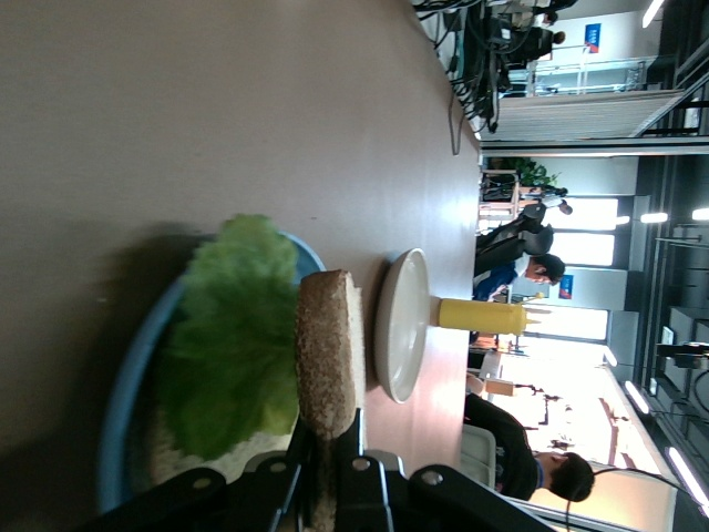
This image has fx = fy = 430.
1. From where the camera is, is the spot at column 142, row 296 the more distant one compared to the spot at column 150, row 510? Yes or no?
Yes.
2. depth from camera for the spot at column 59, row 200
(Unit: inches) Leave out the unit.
6.3
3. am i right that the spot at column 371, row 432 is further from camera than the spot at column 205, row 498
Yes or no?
Yes.
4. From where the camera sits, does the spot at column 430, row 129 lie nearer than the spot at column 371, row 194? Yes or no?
No.
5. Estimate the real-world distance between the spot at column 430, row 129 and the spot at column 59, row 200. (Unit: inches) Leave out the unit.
25.8
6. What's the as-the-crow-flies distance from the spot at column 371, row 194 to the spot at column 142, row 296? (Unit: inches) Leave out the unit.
12.5
